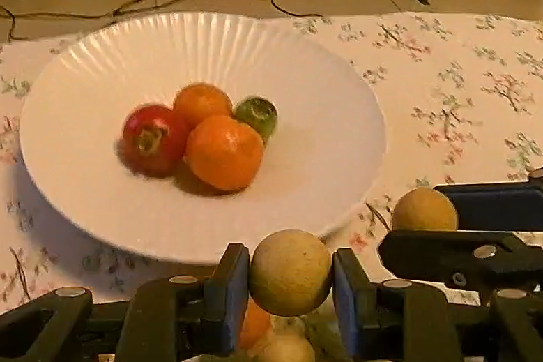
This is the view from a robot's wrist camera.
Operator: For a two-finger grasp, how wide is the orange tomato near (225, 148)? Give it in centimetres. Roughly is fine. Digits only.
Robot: 4
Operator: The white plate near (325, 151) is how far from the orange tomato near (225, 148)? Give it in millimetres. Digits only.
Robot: 64
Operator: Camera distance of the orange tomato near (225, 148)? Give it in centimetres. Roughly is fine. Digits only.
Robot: 27
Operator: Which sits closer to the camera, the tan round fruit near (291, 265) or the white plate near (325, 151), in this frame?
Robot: tan round fruit
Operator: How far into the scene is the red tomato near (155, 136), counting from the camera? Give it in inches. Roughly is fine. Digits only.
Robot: 11
